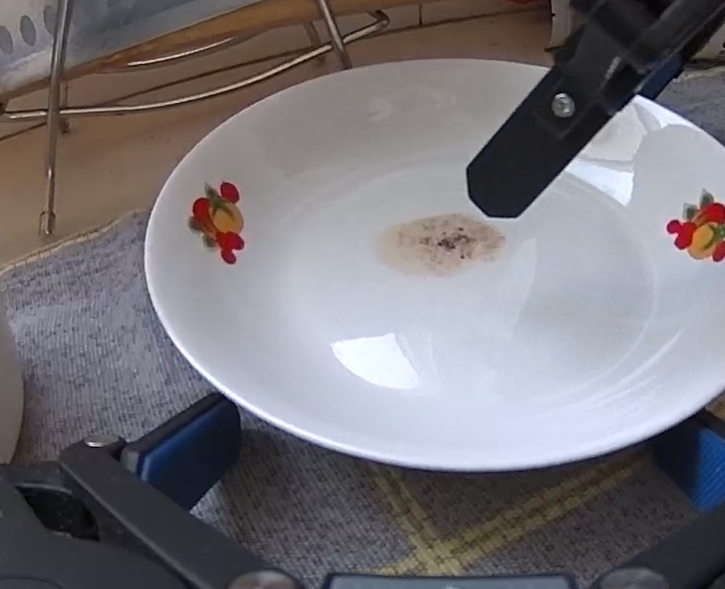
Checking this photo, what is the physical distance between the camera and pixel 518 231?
20.1 centimetres

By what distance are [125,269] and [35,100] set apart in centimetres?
8.7

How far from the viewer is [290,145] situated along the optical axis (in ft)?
0.727

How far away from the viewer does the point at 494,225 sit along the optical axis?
205mm

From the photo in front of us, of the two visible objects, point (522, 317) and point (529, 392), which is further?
point (522, 317)

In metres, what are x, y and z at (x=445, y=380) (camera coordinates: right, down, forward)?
(0.021, 0.022, 0.160)

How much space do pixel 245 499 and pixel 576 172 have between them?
157 millimetres

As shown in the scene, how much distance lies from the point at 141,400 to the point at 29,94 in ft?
0.458

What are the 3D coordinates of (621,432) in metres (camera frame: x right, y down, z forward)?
(0.048, 0.027, 0.111)

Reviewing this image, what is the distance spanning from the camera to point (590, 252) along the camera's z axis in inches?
7.51

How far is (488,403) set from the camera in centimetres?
15.2

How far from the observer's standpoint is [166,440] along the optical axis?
11.3cm

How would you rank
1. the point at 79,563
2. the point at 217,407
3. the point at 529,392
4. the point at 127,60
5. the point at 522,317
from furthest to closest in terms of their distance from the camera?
the point at 127,60, the point at 522,317, the point at 529,392, the point at 217,407, the point at 79,563

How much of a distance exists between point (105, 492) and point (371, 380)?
0.289 ft

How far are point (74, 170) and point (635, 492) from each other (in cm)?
25.8

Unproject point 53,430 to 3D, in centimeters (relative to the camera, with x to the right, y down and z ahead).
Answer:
(-8.7, 3.9, 16.0)

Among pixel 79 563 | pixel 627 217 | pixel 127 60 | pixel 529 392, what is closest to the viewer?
pixel 79 563

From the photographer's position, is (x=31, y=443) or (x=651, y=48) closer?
(x=651, y=48)

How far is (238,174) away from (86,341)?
7.5 cm

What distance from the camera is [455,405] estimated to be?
6.01 inches

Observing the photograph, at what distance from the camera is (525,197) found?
0.519ft

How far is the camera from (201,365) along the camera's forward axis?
0.130 meters

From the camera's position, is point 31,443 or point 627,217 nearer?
point 31,443
